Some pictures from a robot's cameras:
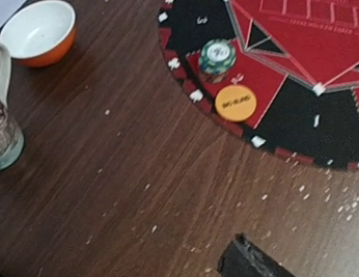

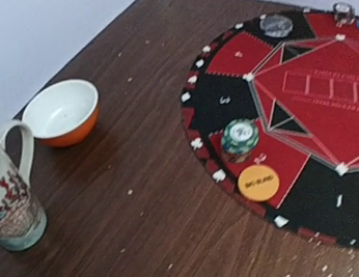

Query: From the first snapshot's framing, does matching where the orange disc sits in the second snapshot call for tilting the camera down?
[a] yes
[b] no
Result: b
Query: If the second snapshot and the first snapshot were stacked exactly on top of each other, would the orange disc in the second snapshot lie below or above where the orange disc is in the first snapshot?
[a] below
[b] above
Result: a
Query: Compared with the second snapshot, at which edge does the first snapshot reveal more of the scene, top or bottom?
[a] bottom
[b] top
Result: a
